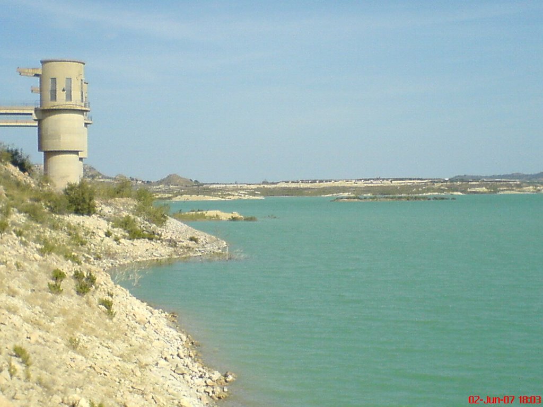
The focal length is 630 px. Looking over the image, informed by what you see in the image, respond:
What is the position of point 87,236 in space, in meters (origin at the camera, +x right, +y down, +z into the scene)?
(-8.00, 1.44, 27.45)

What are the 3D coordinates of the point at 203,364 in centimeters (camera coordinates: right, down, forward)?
(-136, 323, 1270)

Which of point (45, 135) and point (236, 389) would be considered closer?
point (236, 389)

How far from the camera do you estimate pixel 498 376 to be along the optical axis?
12.2 meters

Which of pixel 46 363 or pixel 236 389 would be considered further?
pixel 236 389

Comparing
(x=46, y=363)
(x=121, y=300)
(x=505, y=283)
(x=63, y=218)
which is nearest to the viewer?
(x=46, y=363)

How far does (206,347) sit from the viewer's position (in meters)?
14.0

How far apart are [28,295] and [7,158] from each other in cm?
2298

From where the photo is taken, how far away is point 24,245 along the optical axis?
14.3 m

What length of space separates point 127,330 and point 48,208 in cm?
1716

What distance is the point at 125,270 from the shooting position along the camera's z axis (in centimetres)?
2494

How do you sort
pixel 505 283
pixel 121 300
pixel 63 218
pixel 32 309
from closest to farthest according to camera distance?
pixel 32 309 → pixel 121 300 → pixel 505 283 → pixel 63 218

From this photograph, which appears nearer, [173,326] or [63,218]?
[173,326]

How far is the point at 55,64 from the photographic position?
3191cm

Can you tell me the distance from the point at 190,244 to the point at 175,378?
21.6 metres

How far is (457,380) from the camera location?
12.0 metres

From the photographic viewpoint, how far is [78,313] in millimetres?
12141

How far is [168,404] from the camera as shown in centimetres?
989

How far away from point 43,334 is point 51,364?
113 centimetres

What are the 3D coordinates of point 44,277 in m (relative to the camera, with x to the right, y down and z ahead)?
(-4.63, 1.52, 12.88)

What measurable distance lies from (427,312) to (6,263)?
11058 mm

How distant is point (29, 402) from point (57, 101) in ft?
86.8

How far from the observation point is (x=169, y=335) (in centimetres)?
1421
